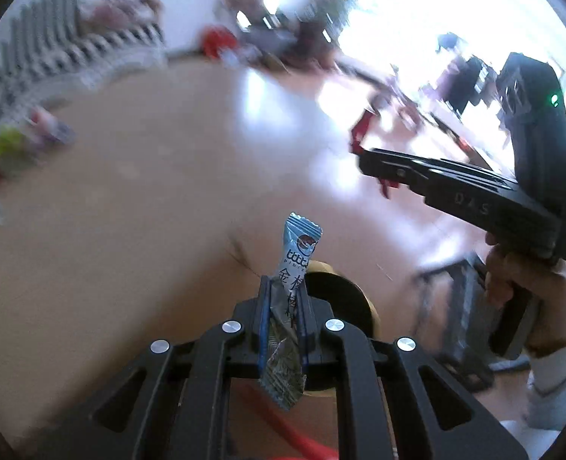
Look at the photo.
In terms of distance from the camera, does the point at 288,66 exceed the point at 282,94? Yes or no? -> Yes
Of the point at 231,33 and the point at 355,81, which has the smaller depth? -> point at 231,33
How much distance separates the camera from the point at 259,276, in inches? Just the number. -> 7.8
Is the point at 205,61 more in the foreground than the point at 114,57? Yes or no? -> Yes
